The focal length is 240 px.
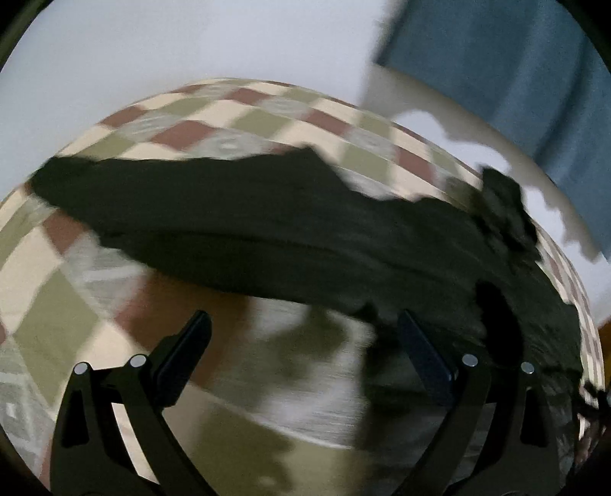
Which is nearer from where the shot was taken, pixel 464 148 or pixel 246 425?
pixel 246 425

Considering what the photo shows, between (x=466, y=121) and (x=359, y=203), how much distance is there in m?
0.661

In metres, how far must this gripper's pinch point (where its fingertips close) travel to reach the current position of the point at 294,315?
0.047

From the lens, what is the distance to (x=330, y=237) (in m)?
0.164

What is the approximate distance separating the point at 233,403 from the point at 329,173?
20.5cm

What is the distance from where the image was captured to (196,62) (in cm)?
55.8

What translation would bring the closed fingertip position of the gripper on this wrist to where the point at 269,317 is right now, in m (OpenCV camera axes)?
(-0.026, 0.017, 0.037)

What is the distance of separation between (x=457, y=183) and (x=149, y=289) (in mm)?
568

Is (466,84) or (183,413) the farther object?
(466,84)

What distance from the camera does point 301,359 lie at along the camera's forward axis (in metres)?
0.152

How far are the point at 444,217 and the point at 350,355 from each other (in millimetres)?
224

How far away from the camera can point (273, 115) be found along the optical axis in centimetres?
39.8

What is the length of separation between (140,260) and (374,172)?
33.8 cm

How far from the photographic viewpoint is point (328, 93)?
61.3 centimetres

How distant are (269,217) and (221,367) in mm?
114

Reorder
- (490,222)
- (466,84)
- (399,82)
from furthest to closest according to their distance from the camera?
1. (399,82)
2. (466,84)
3. (490,222)

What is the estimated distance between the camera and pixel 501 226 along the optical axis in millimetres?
296

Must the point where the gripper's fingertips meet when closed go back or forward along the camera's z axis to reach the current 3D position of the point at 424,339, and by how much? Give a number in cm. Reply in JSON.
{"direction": "back", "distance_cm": 4.8}

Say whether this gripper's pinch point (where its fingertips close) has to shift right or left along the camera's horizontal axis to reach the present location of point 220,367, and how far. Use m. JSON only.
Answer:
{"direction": "left", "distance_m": 0.056}

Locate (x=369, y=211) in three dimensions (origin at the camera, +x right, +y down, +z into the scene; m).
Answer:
(0.055, -0.031, 0.198)

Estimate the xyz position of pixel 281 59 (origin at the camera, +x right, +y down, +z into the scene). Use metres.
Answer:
(-0.076, -0.585, 0.560)

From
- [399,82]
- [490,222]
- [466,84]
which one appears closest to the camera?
[490,222]

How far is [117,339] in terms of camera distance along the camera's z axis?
12.2 cm

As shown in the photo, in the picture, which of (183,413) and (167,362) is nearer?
(167,362)

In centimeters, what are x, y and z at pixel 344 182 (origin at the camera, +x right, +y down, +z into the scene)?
(3.7, -6.1, 21.5)

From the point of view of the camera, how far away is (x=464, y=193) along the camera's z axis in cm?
41.7

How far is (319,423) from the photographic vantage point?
12.2cm
